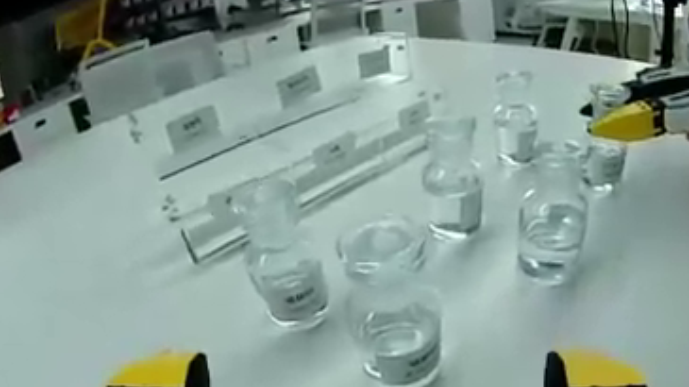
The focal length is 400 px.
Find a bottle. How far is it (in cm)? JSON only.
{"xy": [452, 180], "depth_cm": 28.0}
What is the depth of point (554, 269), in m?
0.235
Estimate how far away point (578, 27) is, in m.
1.970
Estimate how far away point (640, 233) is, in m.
0.263
